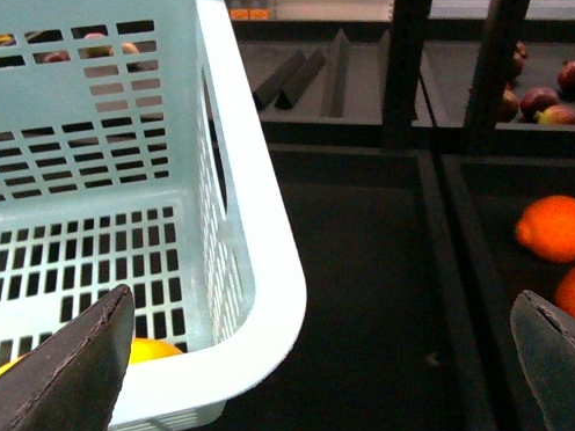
i need the depth for the point at column 29, row 174
(Unit: centimeters) Return JSON. -> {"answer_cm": 36.9}
Determine whether the point at column 183, row 300 is located at a distance greater than 17 centimeters from the camera. Return JSON. -> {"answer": true}
How much deeper does the point at column 487, row 33 sit in the image than the point at column 15, row 228? (Unit: centimeters) Return JSON. -> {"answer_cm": 27.0}
